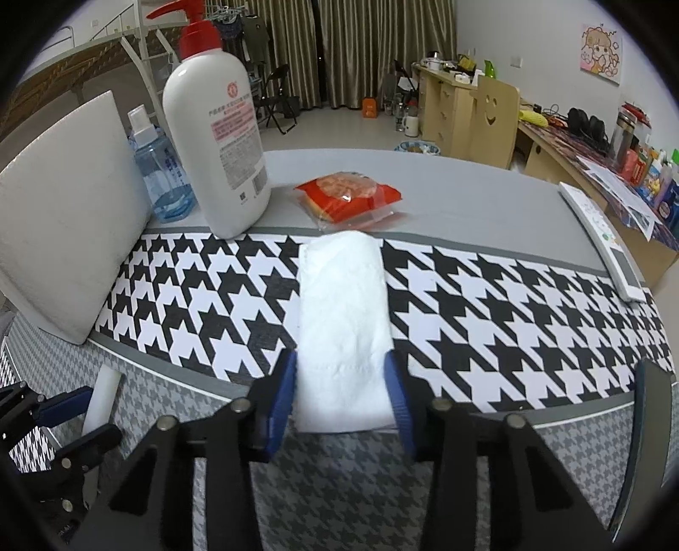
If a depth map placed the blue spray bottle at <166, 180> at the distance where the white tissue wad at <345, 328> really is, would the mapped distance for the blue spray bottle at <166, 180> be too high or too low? too low
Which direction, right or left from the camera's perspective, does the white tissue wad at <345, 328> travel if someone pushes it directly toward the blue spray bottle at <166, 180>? left
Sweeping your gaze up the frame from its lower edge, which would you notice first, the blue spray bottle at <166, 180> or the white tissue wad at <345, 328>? the white tissue wad
